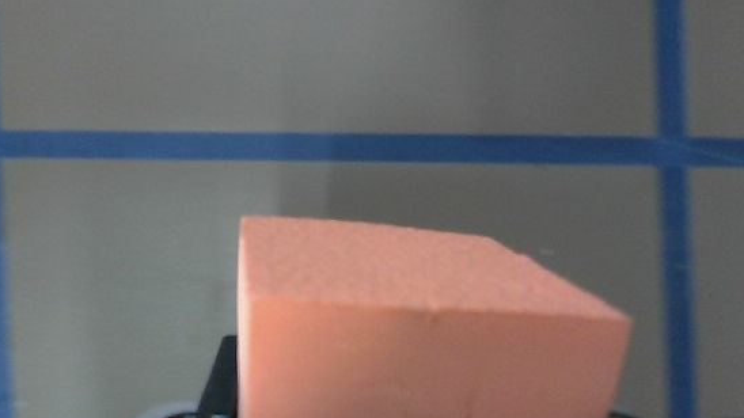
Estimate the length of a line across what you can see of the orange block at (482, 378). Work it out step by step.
Actual size ~ 5.7 cm
Endpoints: (239, 378), (618, 378)
Size in the image = 618 - 239 = 379 px
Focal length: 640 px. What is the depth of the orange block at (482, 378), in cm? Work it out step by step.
Distance from the camera = focal length * actual size / size in the image = 640 * 5.7 / 379 = 9.6 cm
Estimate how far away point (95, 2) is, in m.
0.23
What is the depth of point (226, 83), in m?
0.22
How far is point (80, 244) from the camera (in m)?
0.23
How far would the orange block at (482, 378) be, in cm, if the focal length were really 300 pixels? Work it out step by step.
Distance from the camera = focal length * actual size / size in the image = 300 * 5.7 / 379 = 4.5 cm
